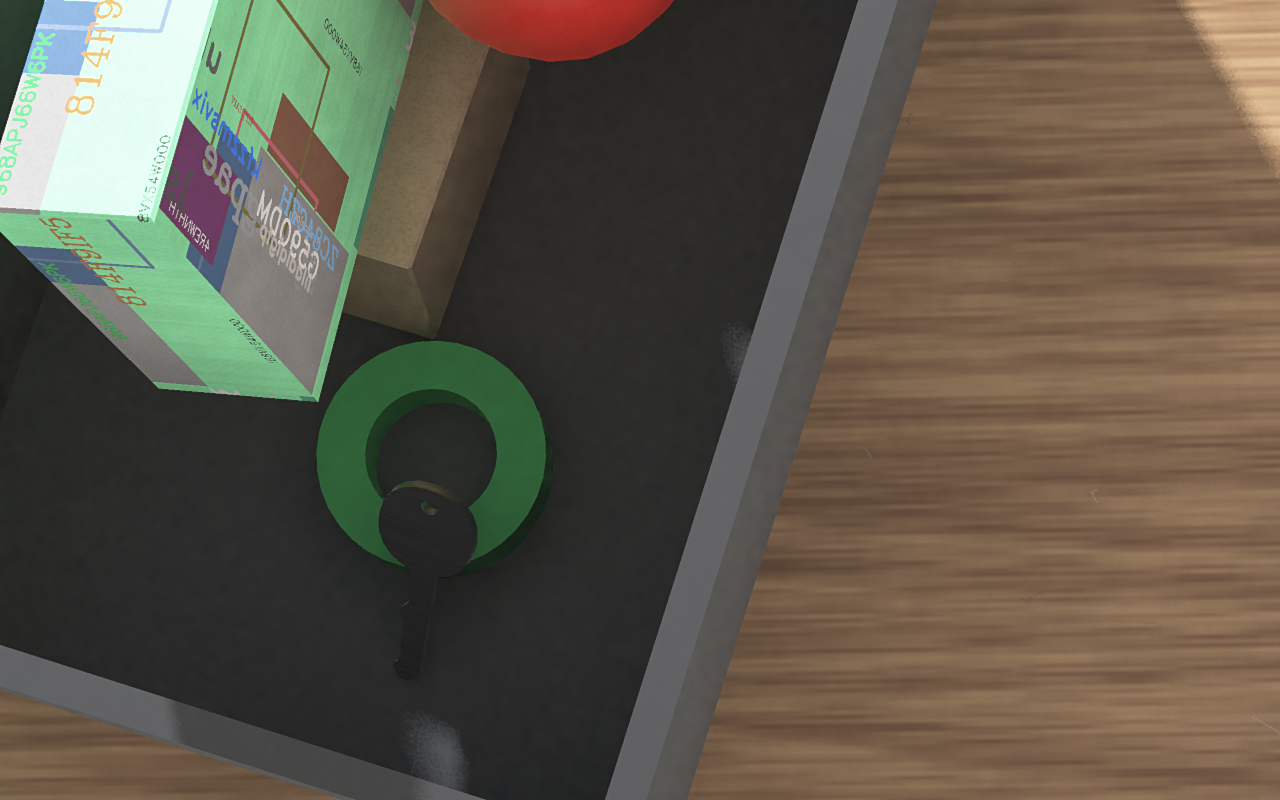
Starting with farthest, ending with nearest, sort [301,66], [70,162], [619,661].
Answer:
1. [619,661]
2. [301,66]
3. [70,162]

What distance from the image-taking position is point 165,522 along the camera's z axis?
2.626 feet

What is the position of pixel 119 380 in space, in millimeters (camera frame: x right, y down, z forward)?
(-130, -5, 808)

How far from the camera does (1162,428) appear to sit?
0.791 meters

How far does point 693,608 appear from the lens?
670 millimetres

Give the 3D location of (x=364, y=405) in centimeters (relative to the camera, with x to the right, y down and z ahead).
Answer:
(-6.7, 0.1, 78.3)

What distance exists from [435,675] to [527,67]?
153mm

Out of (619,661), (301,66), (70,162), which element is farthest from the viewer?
(619,661)

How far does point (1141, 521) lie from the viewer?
788mm

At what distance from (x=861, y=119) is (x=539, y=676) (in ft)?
0.576

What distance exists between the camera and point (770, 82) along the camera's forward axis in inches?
31.90

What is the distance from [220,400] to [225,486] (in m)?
0.022

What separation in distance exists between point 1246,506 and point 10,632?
0.304m

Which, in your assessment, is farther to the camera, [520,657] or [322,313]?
[520,657]

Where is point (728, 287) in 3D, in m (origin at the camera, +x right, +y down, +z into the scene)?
(0.022, -0.028, 0.802)

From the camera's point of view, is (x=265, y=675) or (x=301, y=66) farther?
(x=265, y=675)

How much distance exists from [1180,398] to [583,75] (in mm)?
169

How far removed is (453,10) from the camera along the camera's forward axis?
0.701 m

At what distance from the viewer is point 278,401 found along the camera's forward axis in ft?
2.638

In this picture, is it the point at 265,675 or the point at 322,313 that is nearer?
the point at 322,313

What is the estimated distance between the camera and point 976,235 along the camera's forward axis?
0.803 metres

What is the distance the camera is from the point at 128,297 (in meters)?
0.666

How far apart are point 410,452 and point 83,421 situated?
8.3cm
